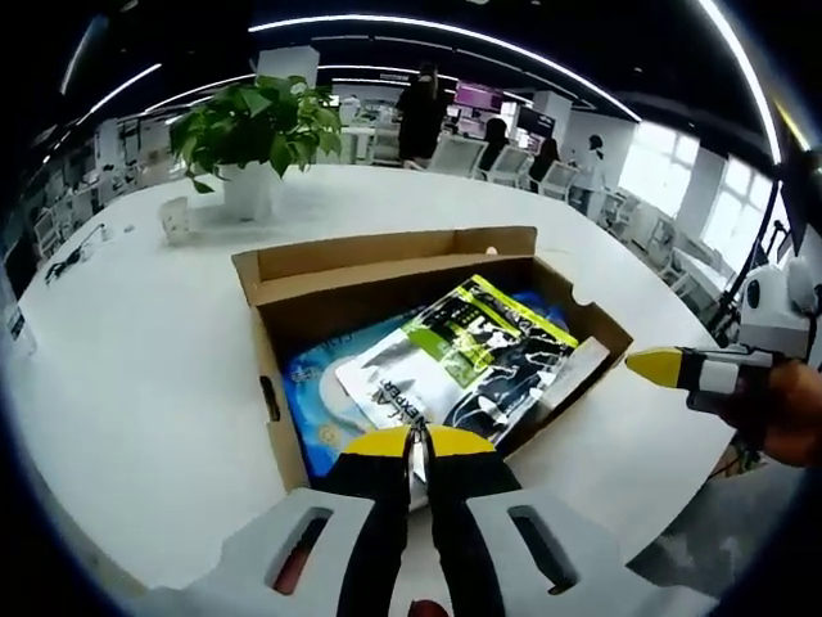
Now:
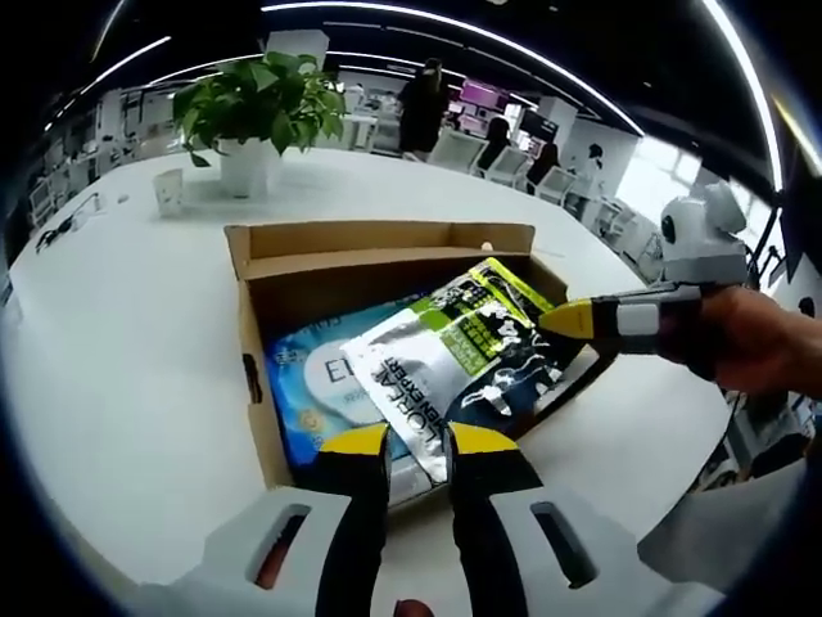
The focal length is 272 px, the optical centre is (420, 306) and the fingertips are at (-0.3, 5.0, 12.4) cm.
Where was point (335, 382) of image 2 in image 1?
[349, 396]
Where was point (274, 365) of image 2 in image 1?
[290, 383]
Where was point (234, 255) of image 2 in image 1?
[243, 281]
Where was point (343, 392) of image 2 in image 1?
[357, 405]
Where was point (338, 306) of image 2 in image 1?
[348, 323]
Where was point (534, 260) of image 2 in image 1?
[538, 261]
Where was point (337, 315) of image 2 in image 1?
[348, 332]
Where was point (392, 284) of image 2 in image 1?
[400, 297]
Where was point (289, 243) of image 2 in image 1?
[297, 263]
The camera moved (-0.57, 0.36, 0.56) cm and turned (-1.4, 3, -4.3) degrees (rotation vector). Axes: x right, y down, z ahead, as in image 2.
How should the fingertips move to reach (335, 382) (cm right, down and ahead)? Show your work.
In image 1: (349, 396)
Lens distortion: small
Without the rotation = (349, 396) rotated by (1.4, -3, 4.3) degrees = (328, 384)
Parallax in x = 328 - 335 = -7 px, too small to triangulate
Depth ≈ 17.7 cm
Right of the camera ≈ -5.9 cm
Down from the camera ≈ 5.3 cm
Offset = (right, down, depth) - fingertips = (-5.9, 5.3, 17.7) - (-0.3, 5.0, 12.4) = (-5.6, 0.3, 5.3) cm
Between the fingers? no
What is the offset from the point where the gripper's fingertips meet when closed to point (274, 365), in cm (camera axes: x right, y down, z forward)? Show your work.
In image 1: (290, 383)
Lens distortion: too large to triangulate
Depth ≈ 17.6 cm
Right of the camera ≈ -10.8 cm
Down from the camera ≈ 4.4 cm
Offset = (right, down, depth) - fingertips = (-10.8, 4.4, 17.6) - (-0.3, 5.0, 12.4) = (-10.5, -0.6, 5.2) cm
Between the fingers? no
